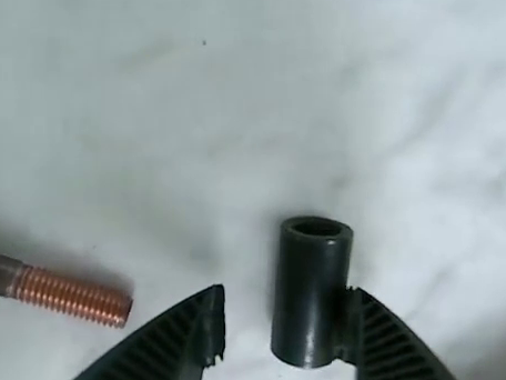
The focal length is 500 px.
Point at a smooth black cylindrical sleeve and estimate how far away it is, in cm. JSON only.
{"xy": [310, 289], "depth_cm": 11.4}
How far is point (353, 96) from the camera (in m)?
0.12
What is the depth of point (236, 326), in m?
0.14
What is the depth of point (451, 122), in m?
0.12
